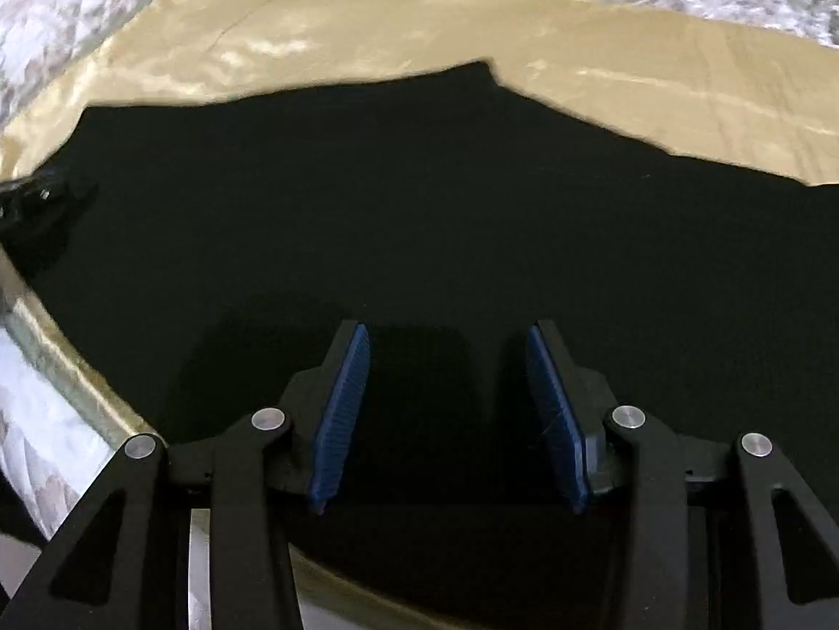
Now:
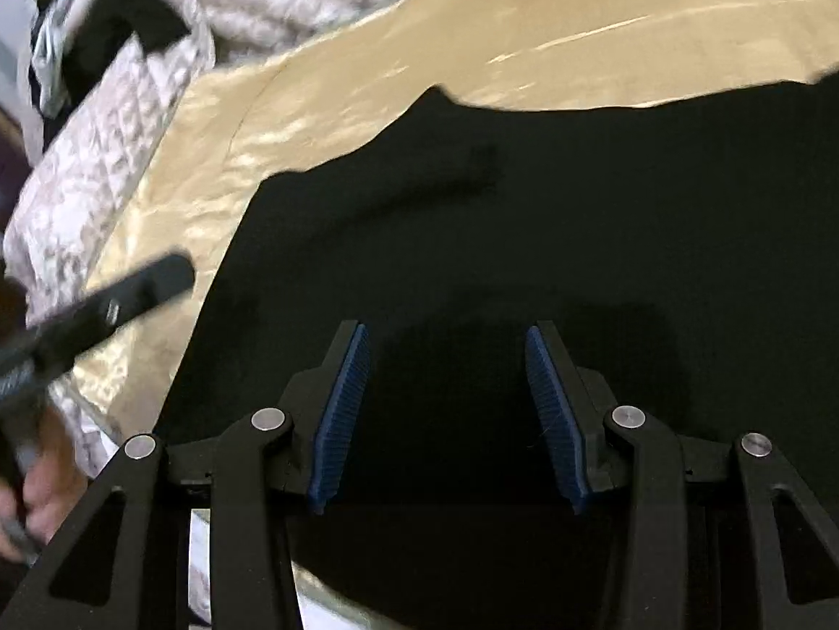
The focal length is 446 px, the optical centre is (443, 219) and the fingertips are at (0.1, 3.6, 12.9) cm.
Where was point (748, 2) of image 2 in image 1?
[766, 111]
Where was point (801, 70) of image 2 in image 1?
[799, 178]
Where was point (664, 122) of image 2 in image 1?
[689, 172]
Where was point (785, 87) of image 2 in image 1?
[792, 183]
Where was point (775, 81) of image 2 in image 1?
[785, 176]
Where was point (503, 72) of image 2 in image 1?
[540, 78]
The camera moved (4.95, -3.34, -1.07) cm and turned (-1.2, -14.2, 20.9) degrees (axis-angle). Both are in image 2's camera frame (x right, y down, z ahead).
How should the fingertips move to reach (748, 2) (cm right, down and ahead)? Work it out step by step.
Same point in image 1: (766, 111)
Lens distortion: significant, but it mostly cancels in the depth
Without the rotation = (766, 111) rotated by (1.2, 14.2, -20.9) degrees = (892, -85)
Disparity in x = 892 - 748 = 144 px
Pixels from centre = 892 - 443 = 449 px
Depth = (focal length * move right - pixels from centre * move ahead) / disparity = (446 * 4.95 - 449 * (-1.07)) / 144 = (2207.7 - (-480.43)) / 144 = 2688.13 / 144 = 18.7 cm
Right of the camera: about 17.4 cm
Down from the camera: about -12.4 cm
From the fingertips = (right, down, depth) - fingertips = (17.4, -12.4, 18.7) - (0.1, 3.6, 12.9) = (17.3, -16.0, 5.8) cm
Between the fingers? no
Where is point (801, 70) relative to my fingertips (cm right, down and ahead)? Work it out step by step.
Same point in image 1: (799, 178)
Lens distortion: too large to triangulate
Depth by eye: about 14.4 cm
Right of the camera: about 16.1 cm
Down from the camera: about -6.7 cm
From the fingertips = (right, down, depth) - fingertips = (16.1, -6.7, 14.4) - (0.1, 3.6, 12.9) = (16.0, -10.3, 1.5) cm
Between the fingers? no
